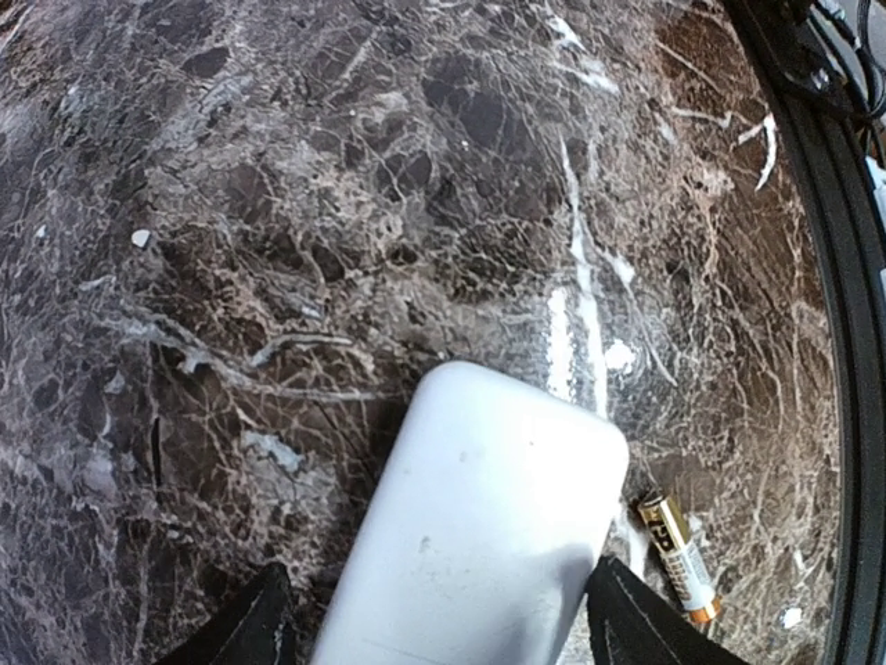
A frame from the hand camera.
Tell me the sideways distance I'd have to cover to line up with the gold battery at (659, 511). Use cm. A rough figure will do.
Probably 6 cm to the right.

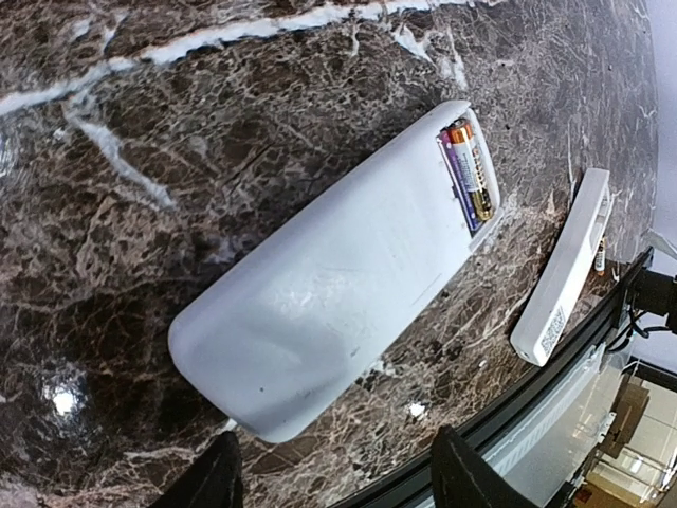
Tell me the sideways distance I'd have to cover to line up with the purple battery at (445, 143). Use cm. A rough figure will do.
Probably 4 cm to the right.

